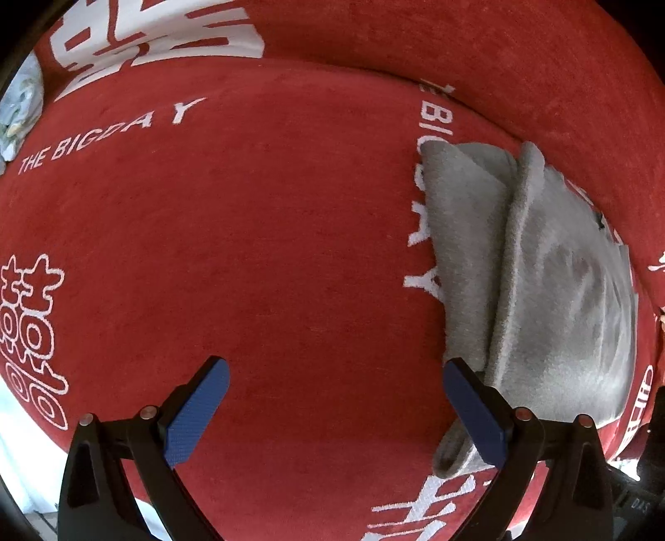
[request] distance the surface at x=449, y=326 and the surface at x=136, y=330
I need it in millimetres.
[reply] 242 millimeters
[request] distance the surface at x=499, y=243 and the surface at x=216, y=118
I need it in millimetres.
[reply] 266 millimeters
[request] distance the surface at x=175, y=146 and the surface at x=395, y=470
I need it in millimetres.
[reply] 331 millimeters
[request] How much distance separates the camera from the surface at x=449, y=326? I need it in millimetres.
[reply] 171 millimeters
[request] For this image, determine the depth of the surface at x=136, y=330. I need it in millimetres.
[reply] 156 millimeters
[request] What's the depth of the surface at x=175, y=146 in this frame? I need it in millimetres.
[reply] 169 millimeters
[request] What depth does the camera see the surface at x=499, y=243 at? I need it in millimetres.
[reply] 171 millimeters
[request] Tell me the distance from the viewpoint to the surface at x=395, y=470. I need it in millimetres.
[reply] 162 millimeters
